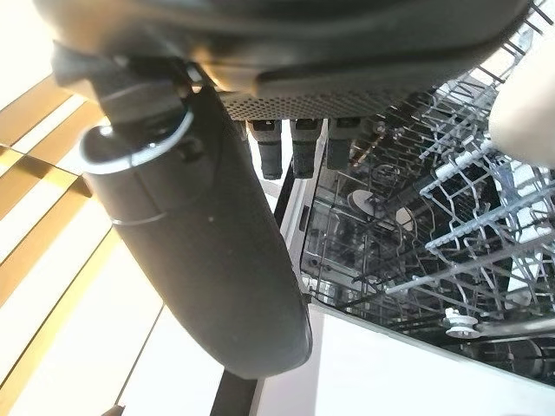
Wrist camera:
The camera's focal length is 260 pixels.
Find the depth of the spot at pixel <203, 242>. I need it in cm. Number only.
6.1
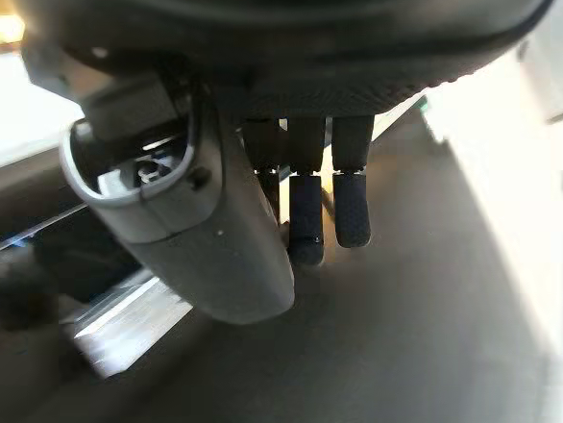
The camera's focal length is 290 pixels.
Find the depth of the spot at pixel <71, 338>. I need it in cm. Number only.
20.0
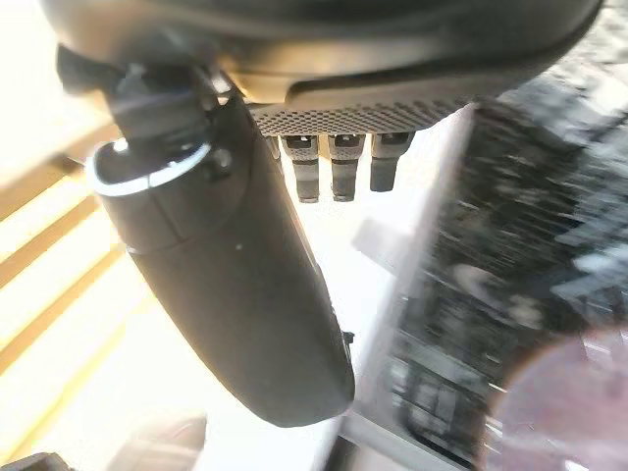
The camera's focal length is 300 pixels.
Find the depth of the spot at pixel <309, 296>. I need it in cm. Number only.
7.3
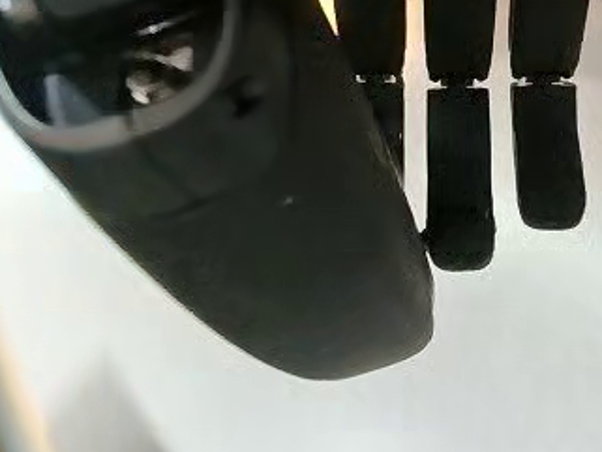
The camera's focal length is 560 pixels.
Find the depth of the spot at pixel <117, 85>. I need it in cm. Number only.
6.0
